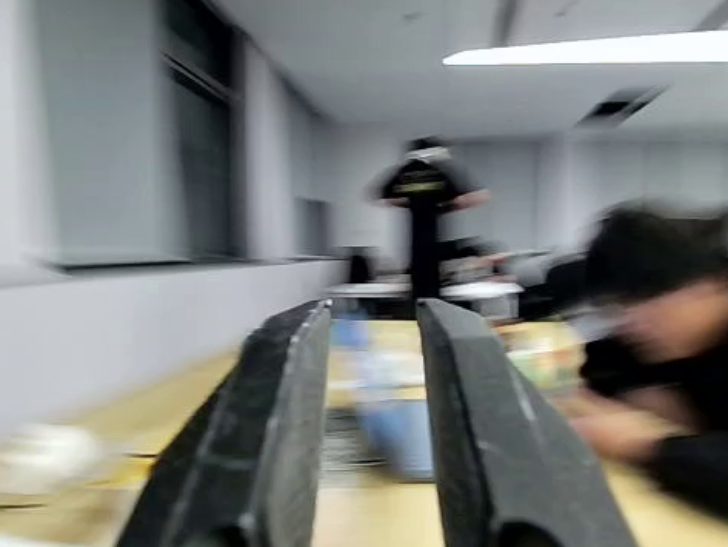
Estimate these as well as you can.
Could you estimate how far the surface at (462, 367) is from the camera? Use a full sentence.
The distance between the lens and the surface at (462, 367) is 6.8 centimeters.

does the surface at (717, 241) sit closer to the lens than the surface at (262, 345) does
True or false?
false

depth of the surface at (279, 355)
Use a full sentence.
The image puts the surface at (279, 355) at a depth of 6.9 centimeters.

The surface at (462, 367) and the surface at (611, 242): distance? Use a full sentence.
The vector from the surface at (462, 367) to the surface at (611, 242) has a length of 77.4 centimeters.

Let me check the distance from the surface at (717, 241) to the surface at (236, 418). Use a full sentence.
The surface at (236, 418) lies at a distance from the surface at (717, 241) of about 81.5 centimeters.

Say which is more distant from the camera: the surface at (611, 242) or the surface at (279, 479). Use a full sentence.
Between the surface at (611, 242) and the surface at (279, 479), the greater distance from the camera belongs to the surface at (611, 242).

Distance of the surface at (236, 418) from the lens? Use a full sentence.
The distance from the camera to the surface at (236, 418) is 6.0 centimeters.

